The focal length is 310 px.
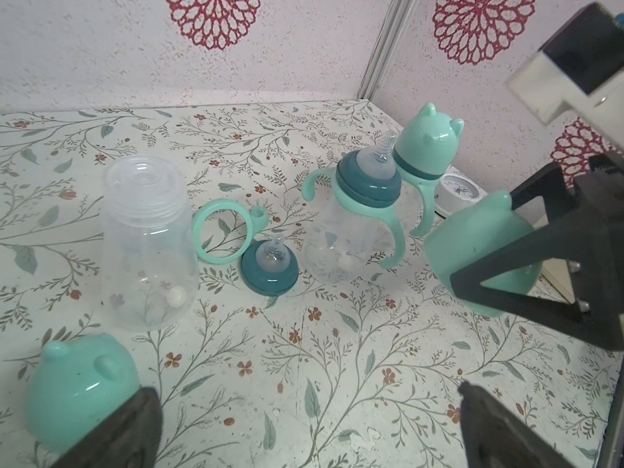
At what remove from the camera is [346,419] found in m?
0.287

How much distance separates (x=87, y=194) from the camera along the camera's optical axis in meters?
0.364

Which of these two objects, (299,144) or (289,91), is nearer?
(299,144)

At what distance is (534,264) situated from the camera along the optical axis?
178 millimetres

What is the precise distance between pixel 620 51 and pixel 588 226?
0.076 metres

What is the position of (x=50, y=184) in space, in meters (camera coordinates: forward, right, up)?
(0.360, -0.294, 0.053)

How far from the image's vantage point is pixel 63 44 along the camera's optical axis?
43.7 centimetres

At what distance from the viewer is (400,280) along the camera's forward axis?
41.9cm

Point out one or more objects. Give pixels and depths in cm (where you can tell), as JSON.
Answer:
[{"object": "bare clear bottle", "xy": [149, 246]}, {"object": "loose cap", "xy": [81, 394], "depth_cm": 20.2}, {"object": "mint eared cap", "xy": [475, 237], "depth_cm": 19.9}, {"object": "capped bottle", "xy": [426, 150], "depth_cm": 35.4}, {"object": "uncapped handled bottle", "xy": [353, 227], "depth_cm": 32.5}]

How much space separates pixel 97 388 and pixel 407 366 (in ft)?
0.904

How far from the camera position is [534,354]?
0.404 meters

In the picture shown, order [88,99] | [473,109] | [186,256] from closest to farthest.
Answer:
[186,256]
[88,99]
[473,109]

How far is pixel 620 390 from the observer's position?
40.8 cm

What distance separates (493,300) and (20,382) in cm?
33.2

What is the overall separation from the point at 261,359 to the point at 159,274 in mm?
121

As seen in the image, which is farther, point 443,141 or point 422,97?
point 422,97

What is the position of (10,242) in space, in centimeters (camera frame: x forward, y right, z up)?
(30.4, -28.5, -0.8)

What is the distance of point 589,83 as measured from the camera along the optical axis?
0.147 metres
